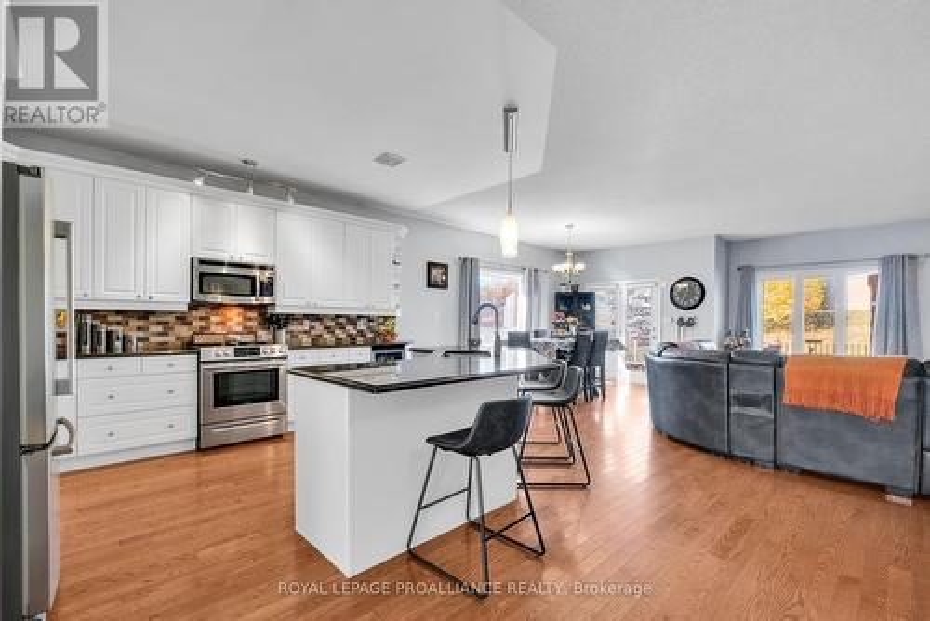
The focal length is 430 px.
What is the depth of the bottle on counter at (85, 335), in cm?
355.5
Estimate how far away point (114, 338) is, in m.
3.693
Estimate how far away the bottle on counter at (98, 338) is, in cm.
361.1
